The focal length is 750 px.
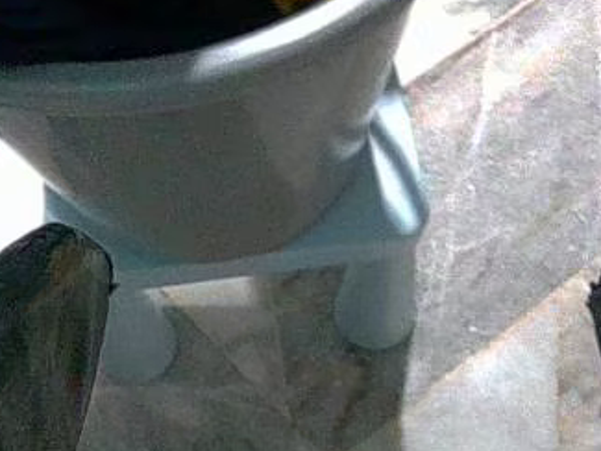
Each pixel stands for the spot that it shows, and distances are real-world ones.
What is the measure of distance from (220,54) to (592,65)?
2.630 feet

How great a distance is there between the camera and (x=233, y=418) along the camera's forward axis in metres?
0.782

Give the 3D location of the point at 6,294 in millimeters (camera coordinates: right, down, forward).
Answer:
(-30, 7, 76)

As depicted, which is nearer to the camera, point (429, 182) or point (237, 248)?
point (237, 248)

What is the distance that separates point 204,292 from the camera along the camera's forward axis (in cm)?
82.9

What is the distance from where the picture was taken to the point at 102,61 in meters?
0.264

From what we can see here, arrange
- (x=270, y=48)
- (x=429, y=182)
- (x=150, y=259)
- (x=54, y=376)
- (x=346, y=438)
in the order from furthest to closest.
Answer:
1. (x=429, y=182)
2. (x=346, y=438)
3. (x=150, y=259)
4. (x=270, y=48)
5. (x=54, y=376)

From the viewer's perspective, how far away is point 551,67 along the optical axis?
0.943 metres

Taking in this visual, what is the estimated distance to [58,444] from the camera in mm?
84

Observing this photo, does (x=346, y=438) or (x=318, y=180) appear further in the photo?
(x=346, y=438)

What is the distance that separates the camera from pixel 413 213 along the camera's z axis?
0.581 meters

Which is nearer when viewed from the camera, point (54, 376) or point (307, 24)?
point (54, 376)

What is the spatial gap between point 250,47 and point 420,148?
0.660 meters

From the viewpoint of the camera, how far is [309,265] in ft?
1.957

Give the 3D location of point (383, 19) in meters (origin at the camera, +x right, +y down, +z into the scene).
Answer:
(0.030, -0.075, 0.276)

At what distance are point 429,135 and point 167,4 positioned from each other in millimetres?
669

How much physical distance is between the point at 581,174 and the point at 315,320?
36.0cm

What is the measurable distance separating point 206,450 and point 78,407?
71.4 centimetres

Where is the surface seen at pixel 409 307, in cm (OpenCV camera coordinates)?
(10.9, 8.3, 75.4)

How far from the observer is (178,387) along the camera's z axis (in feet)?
2.606

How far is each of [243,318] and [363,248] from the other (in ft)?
0.911

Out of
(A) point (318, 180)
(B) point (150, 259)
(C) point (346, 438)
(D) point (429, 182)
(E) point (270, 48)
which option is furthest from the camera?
(D) point (429, 182)

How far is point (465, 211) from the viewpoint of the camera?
869mm
